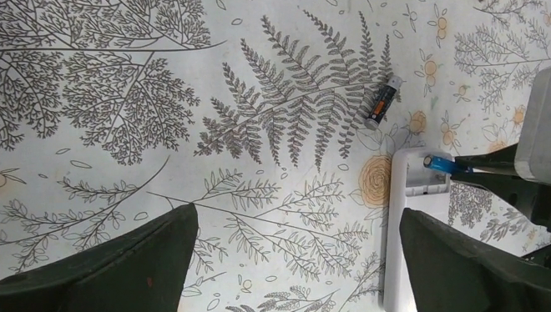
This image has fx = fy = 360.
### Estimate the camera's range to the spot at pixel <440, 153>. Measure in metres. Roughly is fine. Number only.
0.27

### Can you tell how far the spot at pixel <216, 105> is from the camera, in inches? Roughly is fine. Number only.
8

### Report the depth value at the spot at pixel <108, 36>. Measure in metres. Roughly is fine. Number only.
0.18

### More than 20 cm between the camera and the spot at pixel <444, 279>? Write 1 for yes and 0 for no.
0

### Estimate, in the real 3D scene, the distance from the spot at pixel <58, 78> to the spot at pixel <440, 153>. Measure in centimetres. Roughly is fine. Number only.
25

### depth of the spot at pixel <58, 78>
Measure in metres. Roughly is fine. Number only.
0.18

